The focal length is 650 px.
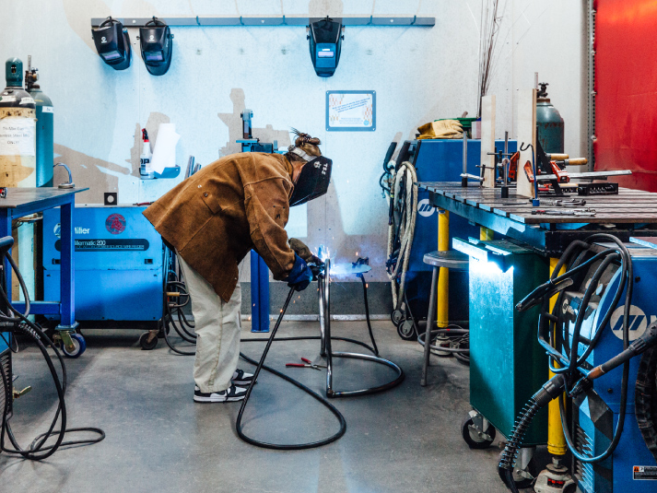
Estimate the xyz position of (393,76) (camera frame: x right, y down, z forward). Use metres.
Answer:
(0.47, -1.23, 4.68)

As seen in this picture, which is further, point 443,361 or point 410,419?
point 443,361

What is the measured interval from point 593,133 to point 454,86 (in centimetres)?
105

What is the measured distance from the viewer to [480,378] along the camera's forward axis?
246 centimetres

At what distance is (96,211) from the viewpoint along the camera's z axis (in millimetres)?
4017

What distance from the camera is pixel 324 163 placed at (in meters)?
2.92

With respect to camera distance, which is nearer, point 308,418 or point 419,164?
point 308,418

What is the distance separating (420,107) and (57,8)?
268 centimetres

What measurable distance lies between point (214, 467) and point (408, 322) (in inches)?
83.8

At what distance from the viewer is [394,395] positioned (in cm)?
315

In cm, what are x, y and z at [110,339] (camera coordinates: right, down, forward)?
(-143, 61, 419)

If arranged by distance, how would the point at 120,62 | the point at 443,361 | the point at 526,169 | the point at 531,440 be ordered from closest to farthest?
the point at 531,440, the point at 526,169, the point at 443,361, the point at 120,62

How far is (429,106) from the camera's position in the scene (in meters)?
4.71

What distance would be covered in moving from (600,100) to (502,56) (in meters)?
0.75

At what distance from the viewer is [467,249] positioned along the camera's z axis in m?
2.52

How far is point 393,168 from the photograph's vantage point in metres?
4.47

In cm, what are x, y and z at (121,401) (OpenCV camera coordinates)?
(-99, 74, 306)

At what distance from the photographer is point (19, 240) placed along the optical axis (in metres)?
3.99

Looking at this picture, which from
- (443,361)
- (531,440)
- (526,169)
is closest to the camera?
(531,440)

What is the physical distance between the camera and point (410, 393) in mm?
3171

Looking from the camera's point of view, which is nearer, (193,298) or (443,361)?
(193,298)

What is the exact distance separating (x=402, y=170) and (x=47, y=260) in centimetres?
234

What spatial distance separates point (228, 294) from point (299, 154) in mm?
733
